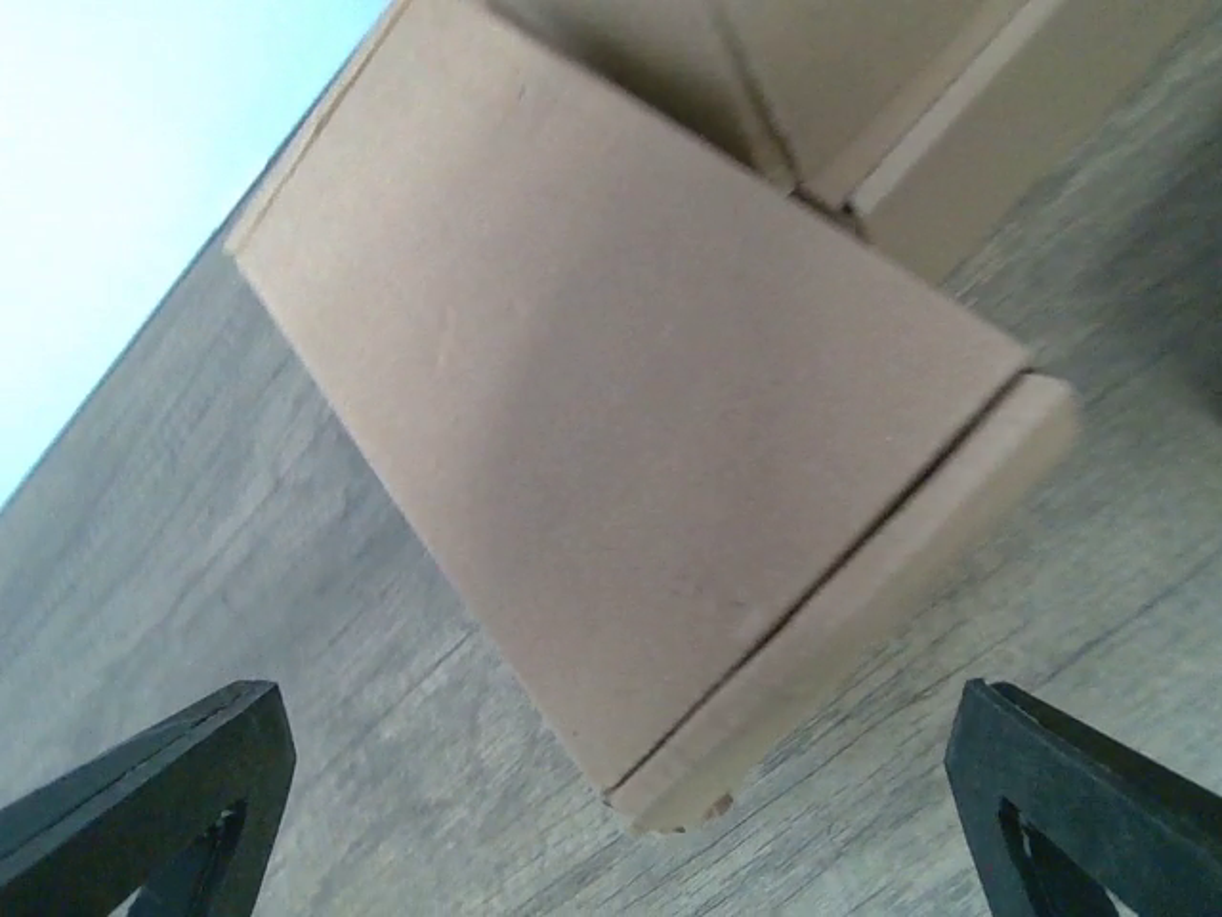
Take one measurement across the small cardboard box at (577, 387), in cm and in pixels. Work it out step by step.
True size ~ 8.9 cm
Edge pixels: (427, 545), (769, 187)
Size in pixels = sqrt((769 - 427)**2 + (545 - 187)**2) = 495 px
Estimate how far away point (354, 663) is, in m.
0.282
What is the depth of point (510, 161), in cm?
15.7
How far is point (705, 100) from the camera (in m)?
0.152
